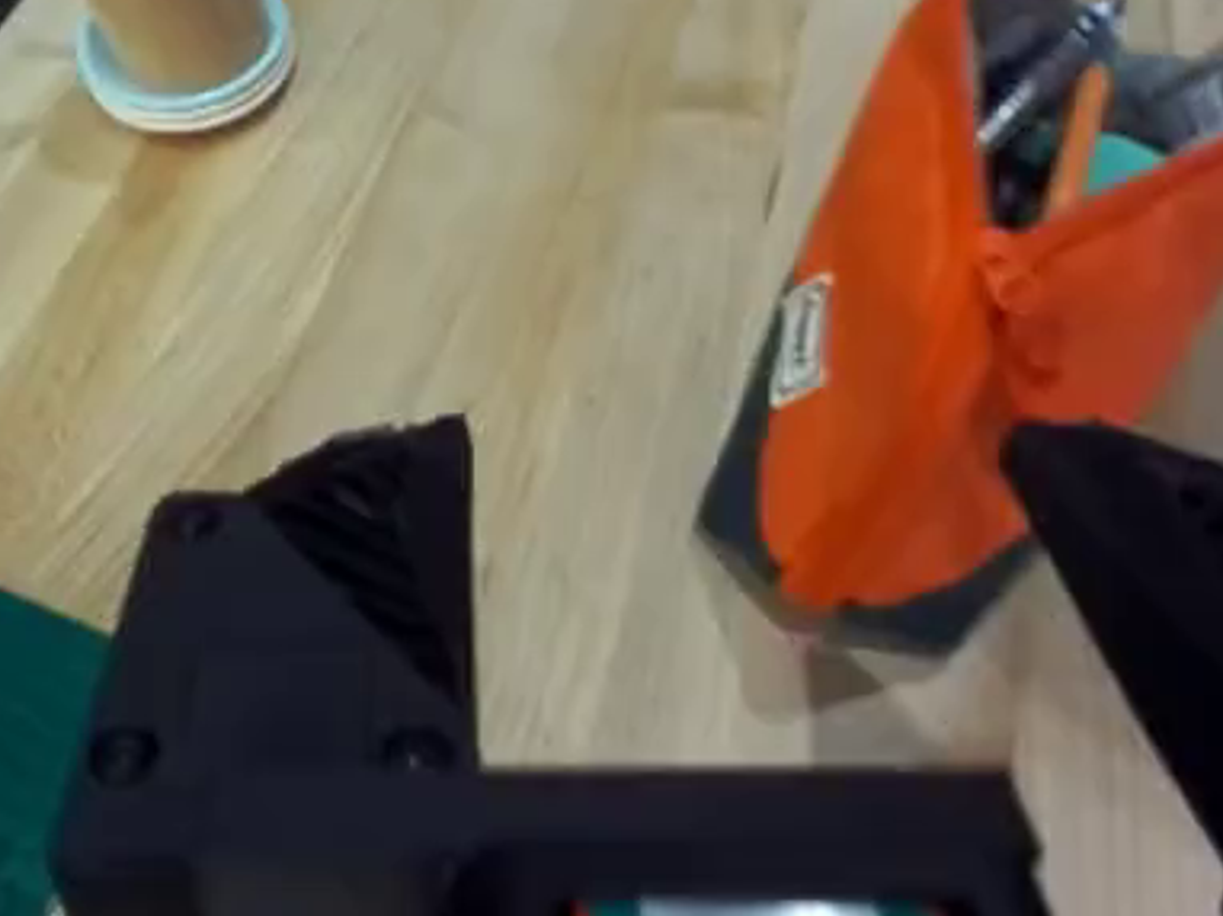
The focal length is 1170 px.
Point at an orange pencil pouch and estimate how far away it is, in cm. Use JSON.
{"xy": [981, 312], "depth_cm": 26.7}
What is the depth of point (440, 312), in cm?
38.8
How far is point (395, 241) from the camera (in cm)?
40.6
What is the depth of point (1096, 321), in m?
0.288
